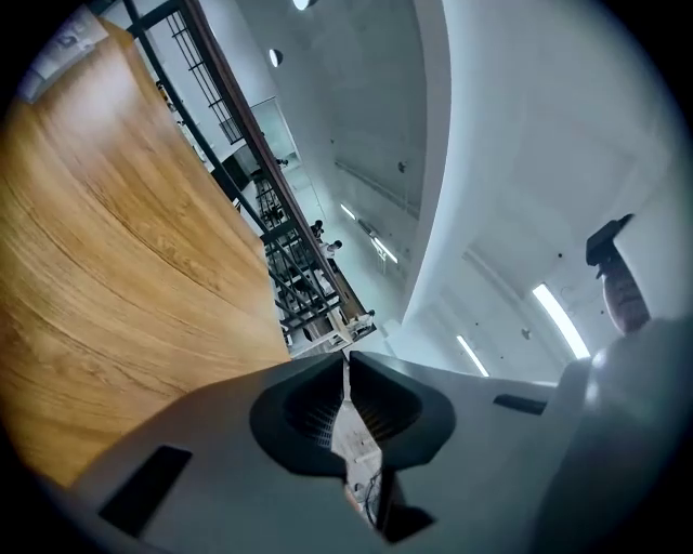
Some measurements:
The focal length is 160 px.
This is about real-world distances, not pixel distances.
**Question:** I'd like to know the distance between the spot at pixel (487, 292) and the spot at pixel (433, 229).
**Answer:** approximately 260 cm

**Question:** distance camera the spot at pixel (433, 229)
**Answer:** approximately 161 cm

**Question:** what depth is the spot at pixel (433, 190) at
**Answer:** approximately 132 cm

